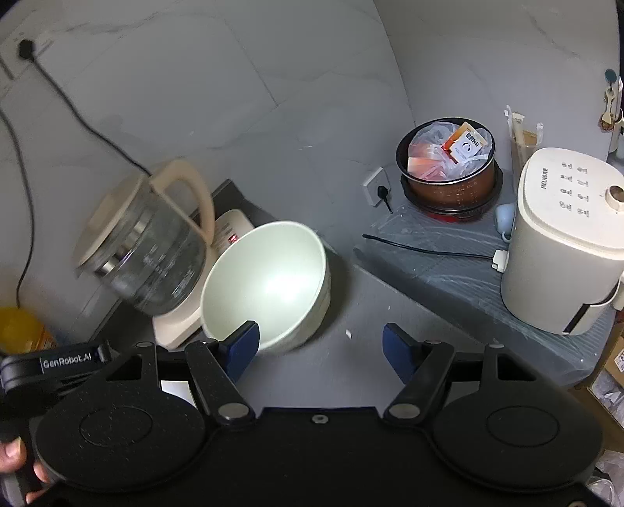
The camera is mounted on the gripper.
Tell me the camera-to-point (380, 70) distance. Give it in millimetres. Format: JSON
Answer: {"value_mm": 616}
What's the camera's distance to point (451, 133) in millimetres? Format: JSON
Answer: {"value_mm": 551}
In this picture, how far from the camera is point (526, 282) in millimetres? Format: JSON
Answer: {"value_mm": 346}
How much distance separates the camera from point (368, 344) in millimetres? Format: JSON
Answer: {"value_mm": 275}
